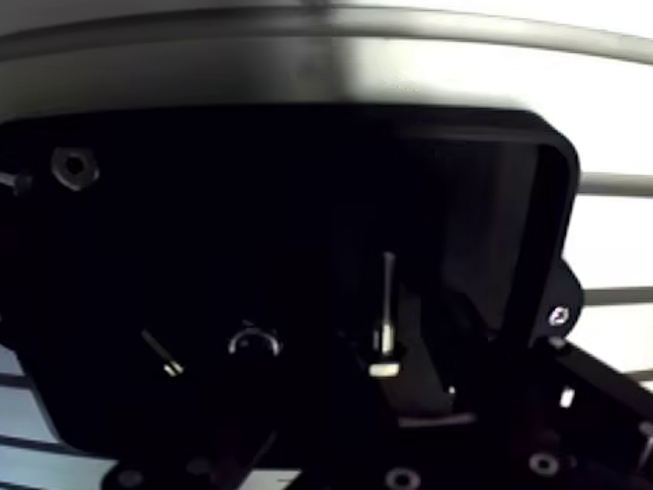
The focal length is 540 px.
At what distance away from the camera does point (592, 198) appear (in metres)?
0.178

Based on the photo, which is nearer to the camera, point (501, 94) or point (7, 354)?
point (501, 94)

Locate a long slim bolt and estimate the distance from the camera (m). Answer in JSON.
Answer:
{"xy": [388, 308], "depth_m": 0.180}

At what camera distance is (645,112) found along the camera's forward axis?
0.161 meters

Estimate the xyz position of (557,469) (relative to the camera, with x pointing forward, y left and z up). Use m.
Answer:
(0.081, -0.041, -0.039)

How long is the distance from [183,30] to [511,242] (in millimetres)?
127

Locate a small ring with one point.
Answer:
[256,342]

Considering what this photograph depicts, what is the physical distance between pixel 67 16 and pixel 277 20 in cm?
6.5

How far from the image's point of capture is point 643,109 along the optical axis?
0.526 ft

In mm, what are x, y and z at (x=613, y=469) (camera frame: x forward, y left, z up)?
(98, -64, -49)

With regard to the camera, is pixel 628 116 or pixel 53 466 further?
pixel 53 466

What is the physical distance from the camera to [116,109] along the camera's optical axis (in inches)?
5.98

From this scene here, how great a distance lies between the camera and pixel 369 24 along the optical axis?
0.149m

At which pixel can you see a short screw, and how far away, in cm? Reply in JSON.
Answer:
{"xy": [162, 353], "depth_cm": 19.2}

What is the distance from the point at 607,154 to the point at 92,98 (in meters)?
0.174

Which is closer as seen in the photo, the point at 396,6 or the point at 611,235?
the point at 396,6

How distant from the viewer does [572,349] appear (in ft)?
0.430

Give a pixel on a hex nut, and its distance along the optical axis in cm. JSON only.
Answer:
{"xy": [74, 165], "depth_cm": 15.8}

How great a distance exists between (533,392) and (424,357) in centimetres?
9.1

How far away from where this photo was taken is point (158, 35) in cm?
14.7

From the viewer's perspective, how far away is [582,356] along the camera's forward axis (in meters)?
0.128
